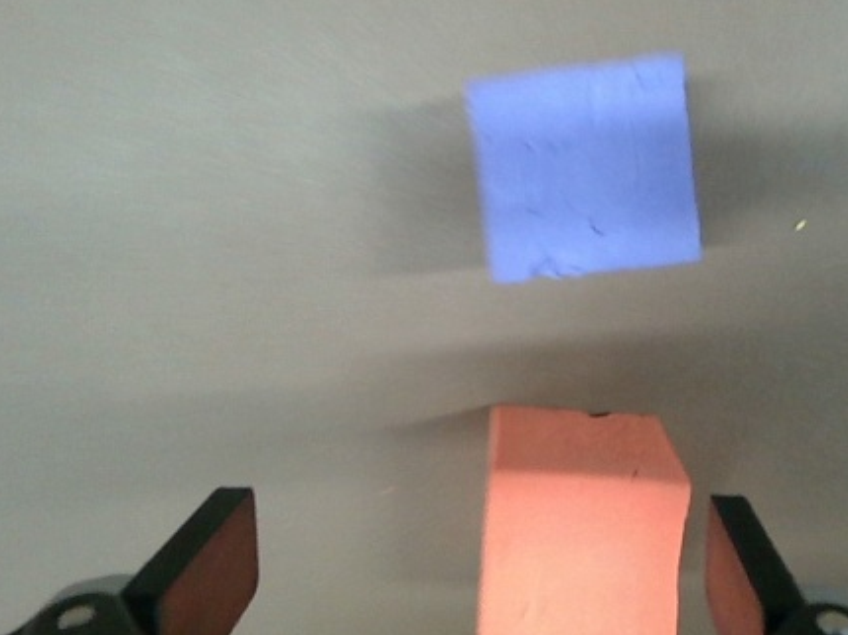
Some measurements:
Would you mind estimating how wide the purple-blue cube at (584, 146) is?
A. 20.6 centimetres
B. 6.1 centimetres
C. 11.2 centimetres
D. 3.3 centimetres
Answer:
B
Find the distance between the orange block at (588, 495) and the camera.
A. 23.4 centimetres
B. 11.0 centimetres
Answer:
A
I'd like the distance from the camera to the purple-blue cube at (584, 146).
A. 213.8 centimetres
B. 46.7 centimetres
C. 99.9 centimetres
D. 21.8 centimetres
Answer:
D
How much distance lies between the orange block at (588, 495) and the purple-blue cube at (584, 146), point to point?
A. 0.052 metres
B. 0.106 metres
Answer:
B
